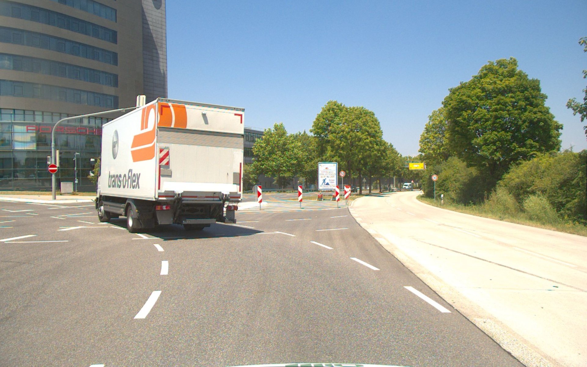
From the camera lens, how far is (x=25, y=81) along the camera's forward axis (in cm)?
7031

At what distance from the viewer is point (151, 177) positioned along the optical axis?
13187mm

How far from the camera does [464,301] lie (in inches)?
257

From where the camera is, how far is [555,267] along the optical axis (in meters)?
9.70

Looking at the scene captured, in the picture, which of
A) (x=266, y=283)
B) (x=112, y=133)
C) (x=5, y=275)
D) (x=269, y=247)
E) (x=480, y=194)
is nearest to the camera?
(x=266, y=283)

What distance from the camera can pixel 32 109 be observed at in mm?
71080

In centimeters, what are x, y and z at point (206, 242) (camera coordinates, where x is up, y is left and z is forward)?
(-152, 236, 1263)

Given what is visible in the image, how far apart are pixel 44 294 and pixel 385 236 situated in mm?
10181

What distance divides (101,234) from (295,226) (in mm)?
6811

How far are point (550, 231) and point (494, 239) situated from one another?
15.4 ft

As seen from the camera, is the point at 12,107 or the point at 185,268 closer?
the point at 185,268

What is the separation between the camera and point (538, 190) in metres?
27.8

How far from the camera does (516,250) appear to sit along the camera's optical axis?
12.2 metres

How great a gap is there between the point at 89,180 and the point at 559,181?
2324 inches

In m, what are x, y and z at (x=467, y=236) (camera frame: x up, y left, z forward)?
(-1.67, -5.27, 15.40)

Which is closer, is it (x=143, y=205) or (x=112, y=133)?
(x=143, y=205)

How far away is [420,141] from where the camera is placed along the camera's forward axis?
68.4 m

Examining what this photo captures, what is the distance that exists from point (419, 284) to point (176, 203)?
27.7 ft

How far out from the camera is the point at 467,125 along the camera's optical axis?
39878 millimetres

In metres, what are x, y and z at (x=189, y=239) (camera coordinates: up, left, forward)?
(-1.52, 2.95, 13.35)

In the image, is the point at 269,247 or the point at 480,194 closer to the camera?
the point at 269,247

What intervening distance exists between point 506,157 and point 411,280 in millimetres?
35920

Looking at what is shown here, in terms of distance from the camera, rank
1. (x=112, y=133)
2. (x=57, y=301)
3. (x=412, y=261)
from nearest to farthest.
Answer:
1. (x=57, y=301)
2. (x=412, y=261)
3. (x=112, y=133)
